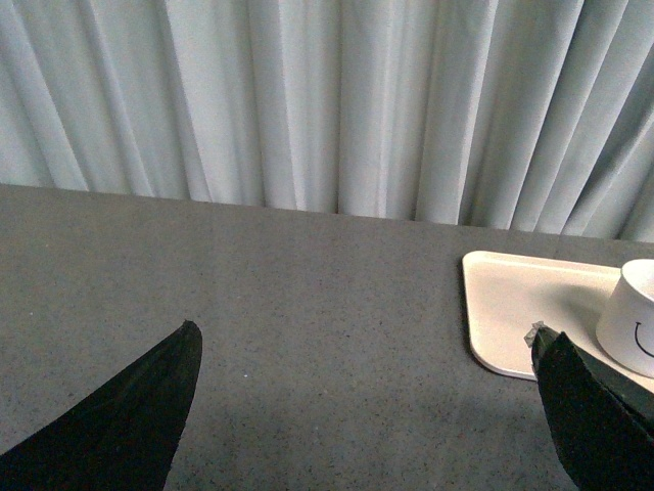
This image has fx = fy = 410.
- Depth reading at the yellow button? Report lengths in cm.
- I can't spot any yellow button.
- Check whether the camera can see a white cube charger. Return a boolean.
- False
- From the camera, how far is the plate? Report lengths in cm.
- About 49.4 cm.
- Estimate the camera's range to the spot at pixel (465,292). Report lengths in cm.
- About 52.0 cm.
